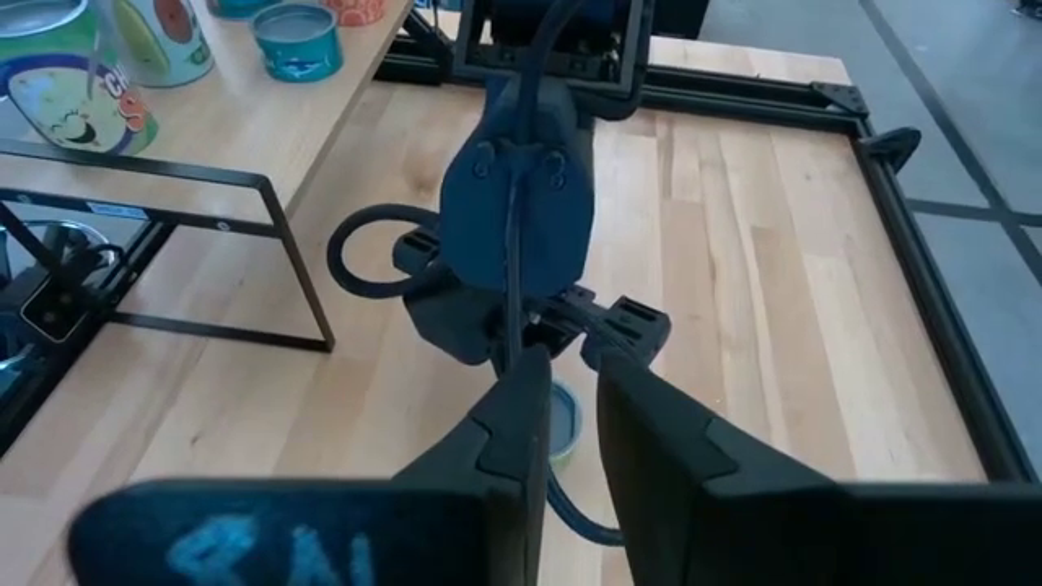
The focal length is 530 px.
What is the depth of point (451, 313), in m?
0.26
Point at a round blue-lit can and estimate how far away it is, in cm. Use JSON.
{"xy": [295, 26], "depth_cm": 40.2}
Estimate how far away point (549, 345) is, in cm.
31.2
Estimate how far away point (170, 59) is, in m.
0.38
